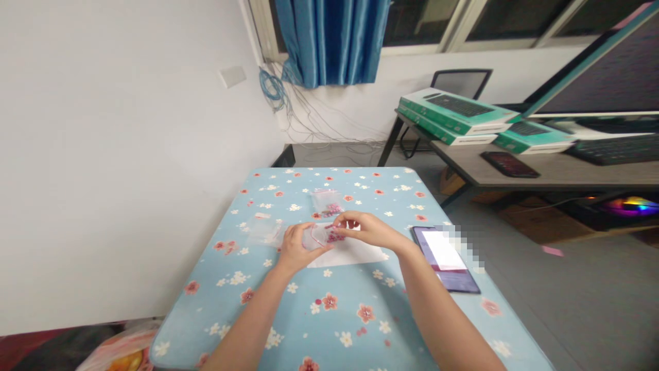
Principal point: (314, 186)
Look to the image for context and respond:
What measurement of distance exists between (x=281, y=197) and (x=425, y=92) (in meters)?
0.976

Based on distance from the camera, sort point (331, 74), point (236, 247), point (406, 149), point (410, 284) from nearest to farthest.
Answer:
point (410, 284)
point (236, 247)
point (331, 74)
point (406, 149)

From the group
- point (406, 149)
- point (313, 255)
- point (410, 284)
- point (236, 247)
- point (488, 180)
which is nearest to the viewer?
point (410, 284)

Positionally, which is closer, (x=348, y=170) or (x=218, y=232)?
(x=218, y=232)

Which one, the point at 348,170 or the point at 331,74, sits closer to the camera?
the point at 348,170

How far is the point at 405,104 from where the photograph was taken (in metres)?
0.843

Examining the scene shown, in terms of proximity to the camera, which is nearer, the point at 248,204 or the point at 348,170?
the point at 248,204

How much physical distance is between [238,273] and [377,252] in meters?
0.303

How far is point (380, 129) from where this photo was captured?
1.985 metres

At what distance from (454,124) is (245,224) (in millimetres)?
839

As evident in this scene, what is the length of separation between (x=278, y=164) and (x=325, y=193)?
899 mm

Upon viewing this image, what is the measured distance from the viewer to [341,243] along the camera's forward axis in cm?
38.4

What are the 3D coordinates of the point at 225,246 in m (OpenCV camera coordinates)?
(-0.212, 0.191, 0.393)

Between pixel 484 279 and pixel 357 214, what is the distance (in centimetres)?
28.9

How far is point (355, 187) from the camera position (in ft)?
1.739

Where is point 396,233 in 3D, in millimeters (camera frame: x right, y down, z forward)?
(135, 102, 270)

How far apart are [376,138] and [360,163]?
2.422 feet

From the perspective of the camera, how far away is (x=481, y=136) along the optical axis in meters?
0.573

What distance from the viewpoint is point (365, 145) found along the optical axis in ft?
6.576

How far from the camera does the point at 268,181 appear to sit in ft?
1.885

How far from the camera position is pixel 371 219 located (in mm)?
287

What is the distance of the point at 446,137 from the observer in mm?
613

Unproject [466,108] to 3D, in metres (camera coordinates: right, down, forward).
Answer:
(0.565, -0.385, 0.611)
